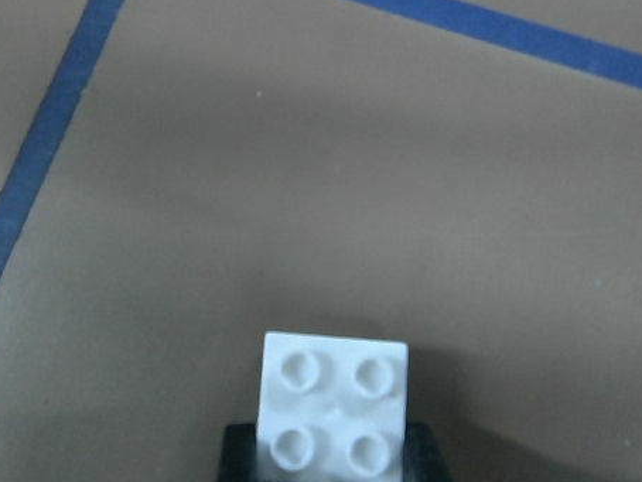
- In this picture, how far from the camera is the spot at (310, 354)?
A: 15 cm
B: 22 cm
C: 34 cm
D: 10 cm
- A
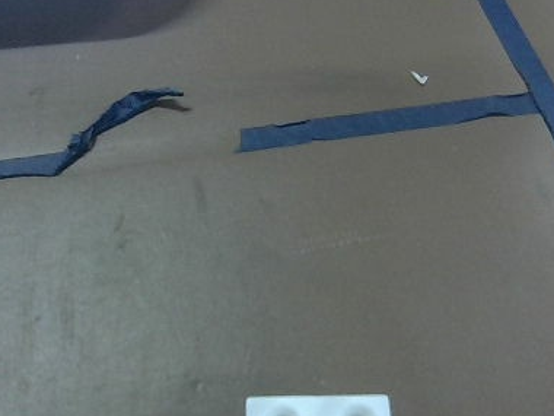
- In this picture, how far from the camera is the spot at (340, 267)?
A: 19 cm
B: 12 cm
- A
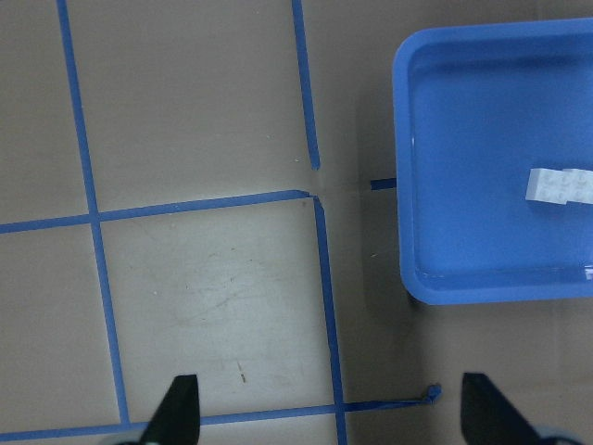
- In this picture, how far from the camera is the spot at (97, 95)?
A: 45 cm
B: 27 cm
C: 129 cm
D: 76 cm
- A
